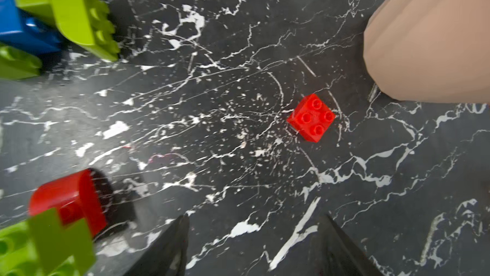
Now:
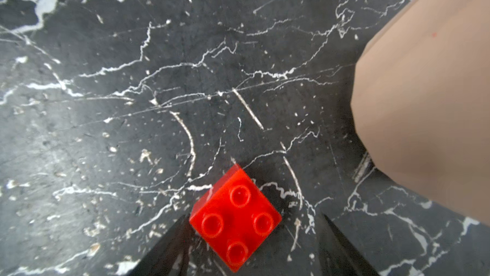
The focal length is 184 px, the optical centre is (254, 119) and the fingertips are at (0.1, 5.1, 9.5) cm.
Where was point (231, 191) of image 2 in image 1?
[312, 102]
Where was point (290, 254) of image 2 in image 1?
[338, 143]
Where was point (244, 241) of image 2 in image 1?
[321, 124]
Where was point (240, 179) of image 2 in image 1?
[314, 97]
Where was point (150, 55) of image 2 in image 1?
[252, 42]
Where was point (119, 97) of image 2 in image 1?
[241, 67]
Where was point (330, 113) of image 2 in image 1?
[351, 63]
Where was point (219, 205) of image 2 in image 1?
[308, 108]
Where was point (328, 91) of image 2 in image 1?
[349, 50]
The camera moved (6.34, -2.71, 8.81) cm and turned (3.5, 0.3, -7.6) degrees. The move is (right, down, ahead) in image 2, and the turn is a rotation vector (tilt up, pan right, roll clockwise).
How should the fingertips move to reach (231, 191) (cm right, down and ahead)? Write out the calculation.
In image 1: (312, 102)
Lens distortion: small
With the camera's turn undone = (312, 102) rotated by (-3.5, -0.3, 7.6) degrees = (312, 121)
Disparity in x = 312 − 231 = 81 px
Pixels from centre = 312 − 254 = 58 px
Depth = (focal length × move right − pixels from centre × move ahead) ÷ disparity = (184 × 6.34 − 58 × 8.81) ÷ 81 = (1166.56 − 510.98) ÷ 81 = 655.58 ÷ 81 = 8.1 cm
Right of the camera ≈ -1.0 cm
Down from the camera ≈ 3.0 cm
From the fingertips = (right, down, depth) − fingertips = (-1.0, 3.0, 8.1) − (0.1, 5.1, 9.5) = (-1.1, -2.1, -1.4) cm
Is that point where the fingertips would close? no
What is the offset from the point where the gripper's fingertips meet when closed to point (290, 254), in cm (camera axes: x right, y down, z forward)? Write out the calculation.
In image 1: (338, 143)
Lens distortion: small
With the camera's turn undone = (338, 143) rotated by (-3.5, -0.3, 7.6) degrees = (333, 165)
Disparity in y = 165 − 254 = -89 px
Pixels from centre = 165 − 119 = 46 px
Depth = (focal length × move down − pixels from centre × move ahead) ÷ disparity = (184 × (-2.71) − 46 × 8.81) ÷ (-89) = (-498.64 − 405.26) ÷ (-89) = -903.9 ÷ (-89) = 10.2 cm
Right of the camera ≈ 2.0 cm
Down from the camera ≈ 6.9 cm
From the fingertips = (right, down, depth) − fingertips = (2.0, 6.9, 10.2) − (0.1, 5.1, 9.5) = (1.9, 1.8, 0.7) cm
Is that point where the fingertips would close? no
